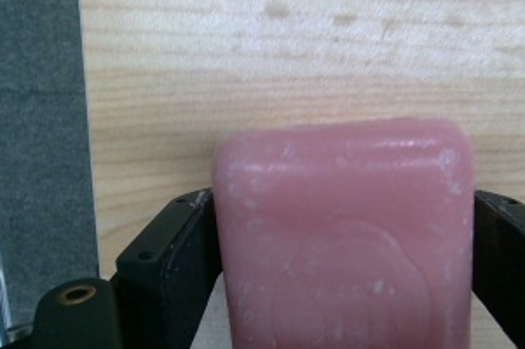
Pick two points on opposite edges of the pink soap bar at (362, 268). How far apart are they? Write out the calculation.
Physical size ≈ 4.5 cm
Endpoints: (225, 268), (470, 268)
Apparent size = 470 − 225 = 245 px
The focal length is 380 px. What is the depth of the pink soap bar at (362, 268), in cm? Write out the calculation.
Depth = focal length × physical size / apparent size = 380 × 4.5 / 245 = 7.0 cm
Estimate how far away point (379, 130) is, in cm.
6.7
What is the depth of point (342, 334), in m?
0.070
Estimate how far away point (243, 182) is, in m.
0.066
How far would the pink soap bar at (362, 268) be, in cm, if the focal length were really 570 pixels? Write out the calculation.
Depth = focal length × physical size / apparent size = 570 × 4.5 / 245 = 10.5 cm
